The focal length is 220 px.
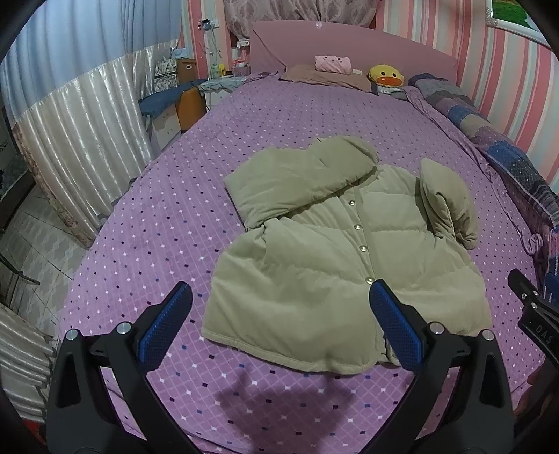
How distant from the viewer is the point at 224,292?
329 mm

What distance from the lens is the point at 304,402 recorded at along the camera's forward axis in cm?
25.0

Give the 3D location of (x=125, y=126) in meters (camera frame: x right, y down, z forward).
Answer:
(-1.036, -0.671, 1.108)

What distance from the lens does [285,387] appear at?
267mm

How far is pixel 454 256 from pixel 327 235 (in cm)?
30.2

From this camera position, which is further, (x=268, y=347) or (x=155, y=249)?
(x=155, y=249)

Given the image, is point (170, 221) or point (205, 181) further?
point (205, 181)

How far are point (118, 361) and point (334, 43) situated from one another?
2.023m

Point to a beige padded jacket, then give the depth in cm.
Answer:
(335,251), 35.5 cm

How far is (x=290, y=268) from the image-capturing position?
0.334 metres

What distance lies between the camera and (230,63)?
64.12 inches

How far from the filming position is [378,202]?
1.538ft

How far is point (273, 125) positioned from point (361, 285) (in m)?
0.708

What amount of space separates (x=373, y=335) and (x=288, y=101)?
1090 mm

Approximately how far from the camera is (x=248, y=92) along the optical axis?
3.758 feet

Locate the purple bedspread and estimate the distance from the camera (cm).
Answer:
(182, 217), 49.2 cm

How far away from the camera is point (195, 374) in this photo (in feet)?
0.900

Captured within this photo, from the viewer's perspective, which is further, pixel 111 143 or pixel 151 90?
pixel 151 90

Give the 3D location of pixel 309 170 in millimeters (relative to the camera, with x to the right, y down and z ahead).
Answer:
(75, -126, 490)
